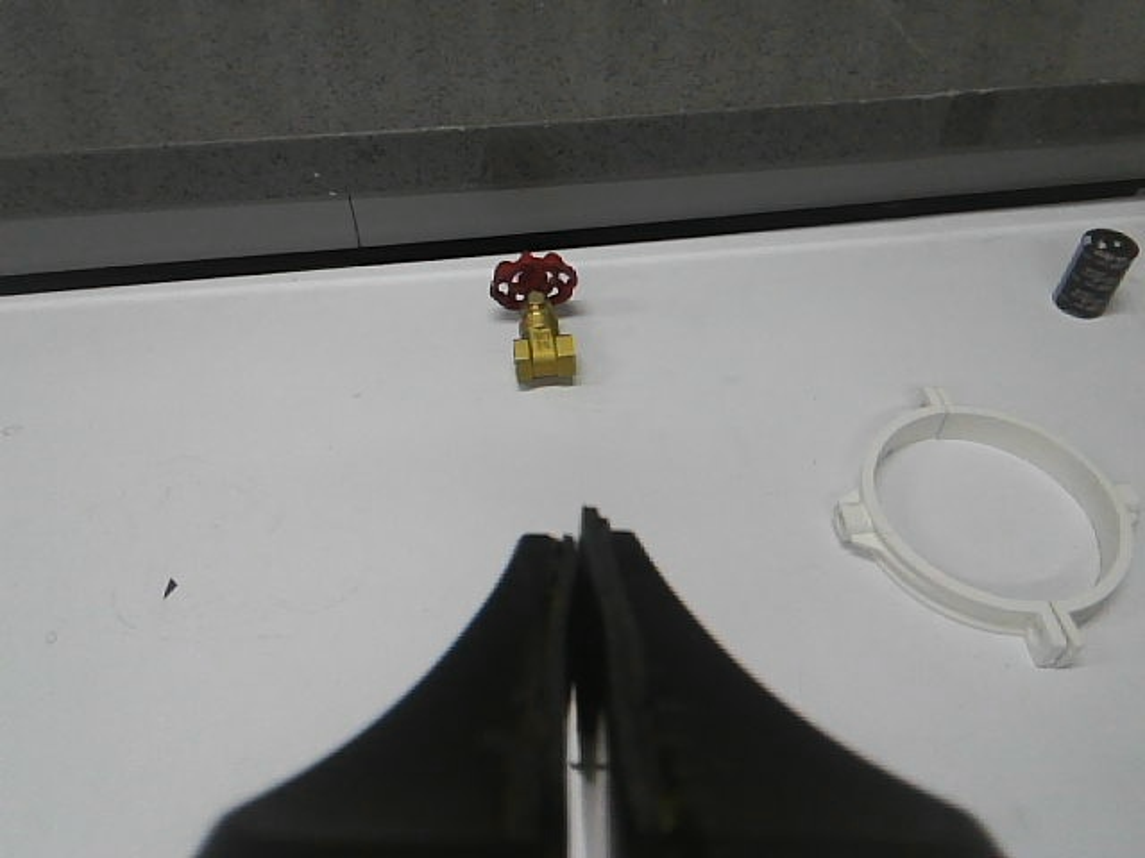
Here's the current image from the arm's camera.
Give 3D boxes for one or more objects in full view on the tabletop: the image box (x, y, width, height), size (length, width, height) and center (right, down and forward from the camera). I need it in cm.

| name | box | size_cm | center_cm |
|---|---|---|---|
| white plastic ring | [834, 388, 306, 279] | [12.3, 12.0, 1.7] | [19.9, 4.1, 42.5] |
| brass valve | [513, 291, 63, 93] | [4.8, 3.3, 2.6] | [-1.5, -5.1, 50.2] |

